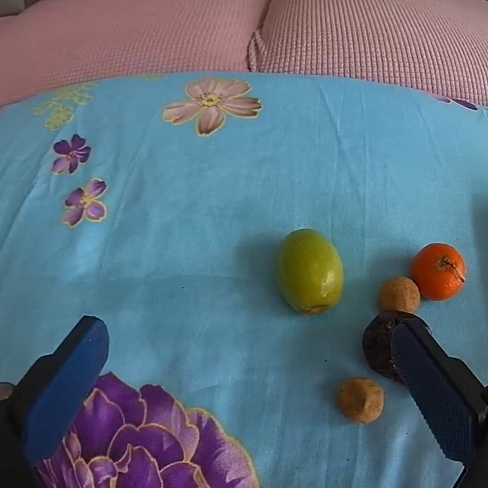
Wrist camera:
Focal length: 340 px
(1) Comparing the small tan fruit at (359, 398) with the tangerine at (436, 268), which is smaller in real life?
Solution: The small tan fruit.
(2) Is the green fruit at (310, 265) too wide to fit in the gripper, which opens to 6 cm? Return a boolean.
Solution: False
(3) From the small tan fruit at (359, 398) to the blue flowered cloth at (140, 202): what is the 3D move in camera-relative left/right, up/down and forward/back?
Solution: 13.5 cm to the left / 10.2 cm up / 9.4 cm forward.
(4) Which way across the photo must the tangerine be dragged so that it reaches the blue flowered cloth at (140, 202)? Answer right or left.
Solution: Left.
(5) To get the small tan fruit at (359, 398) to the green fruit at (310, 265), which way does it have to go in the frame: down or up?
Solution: Up.
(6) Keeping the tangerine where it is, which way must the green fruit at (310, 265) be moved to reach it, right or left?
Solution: Right.
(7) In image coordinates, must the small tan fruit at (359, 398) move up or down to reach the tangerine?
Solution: Up.
